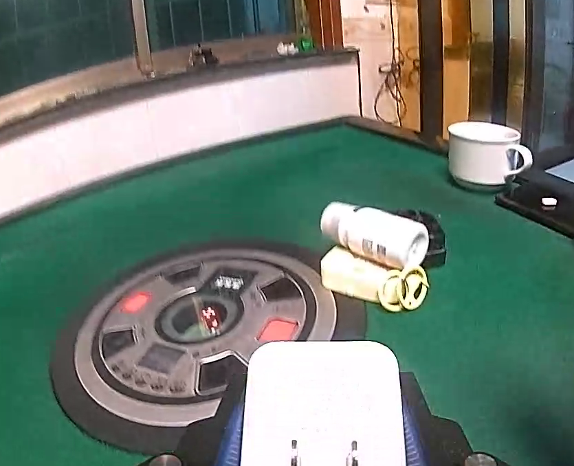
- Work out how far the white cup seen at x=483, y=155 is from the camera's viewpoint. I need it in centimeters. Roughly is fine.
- About 42 centimeters
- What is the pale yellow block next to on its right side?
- Yellow rings
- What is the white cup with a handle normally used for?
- It is normally used for holding drinks.
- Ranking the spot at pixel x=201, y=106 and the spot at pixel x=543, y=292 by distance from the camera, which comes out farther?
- The spot at pixel x=201, y=106
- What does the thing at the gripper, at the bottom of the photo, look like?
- A white rounded block with two metal prongs
